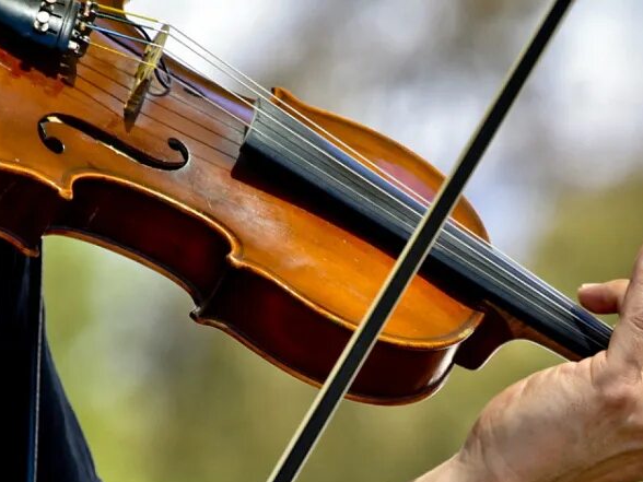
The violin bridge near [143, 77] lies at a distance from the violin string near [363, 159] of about 4.2 inches.
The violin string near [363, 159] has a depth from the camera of 40.7 inches.
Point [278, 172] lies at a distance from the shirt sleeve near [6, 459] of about 6.4 inches.
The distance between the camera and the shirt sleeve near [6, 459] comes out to 38.2 inches.
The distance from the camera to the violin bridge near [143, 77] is 38.7 inches.
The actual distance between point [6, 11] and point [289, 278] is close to 6.0 inches.
